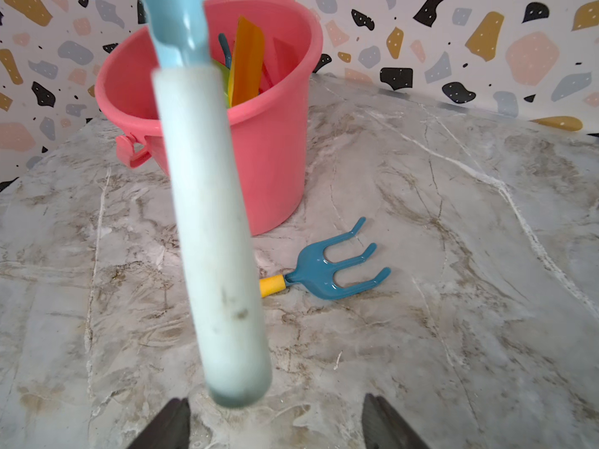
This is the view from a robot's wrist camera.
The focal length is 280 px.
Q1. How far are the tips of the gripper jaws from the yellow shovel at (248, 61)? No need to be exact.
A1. Straight-line range from the fingertips to the yellow shovel at (248, 61): 0.30 meters.

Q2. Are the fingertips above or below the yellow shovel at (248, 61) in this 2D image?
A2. In the 2D image, the fingertips are below the yellow shovel at (248, 61).

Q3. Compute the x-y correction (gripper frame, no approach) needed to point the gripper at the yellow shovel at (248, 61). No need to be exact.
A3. To center the yellow shovel at (248, 61) on the tool axis, the gripper moves 0.03 meters to the left and 0.12 meters up.

